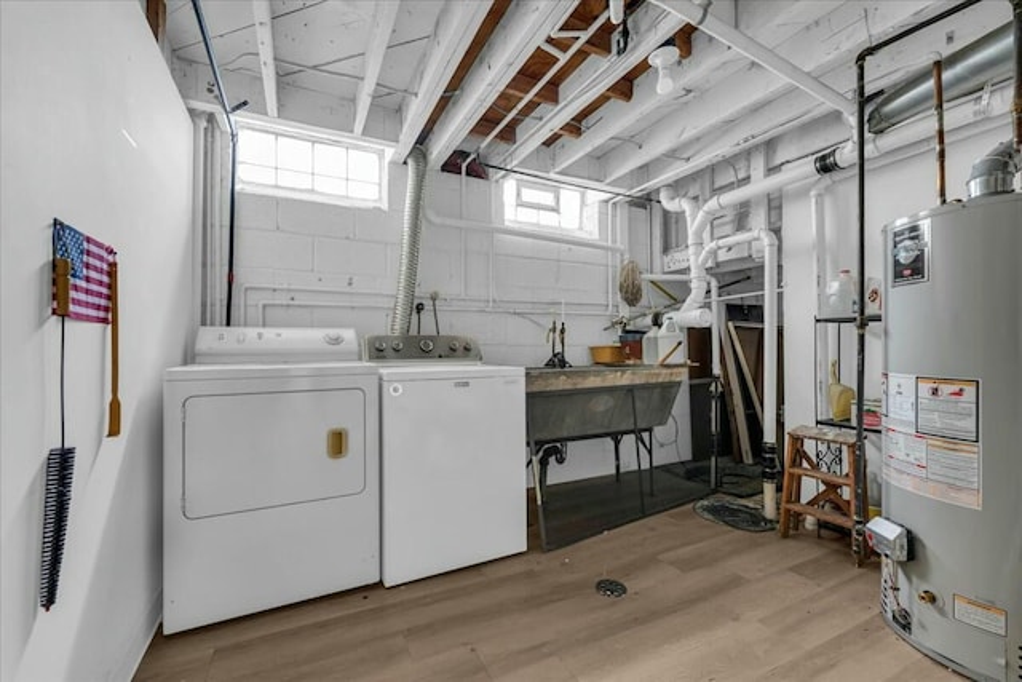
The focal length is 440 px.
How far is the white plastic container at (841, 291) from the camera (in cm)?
253.1
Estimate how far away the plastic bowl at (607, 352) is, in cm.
348.2
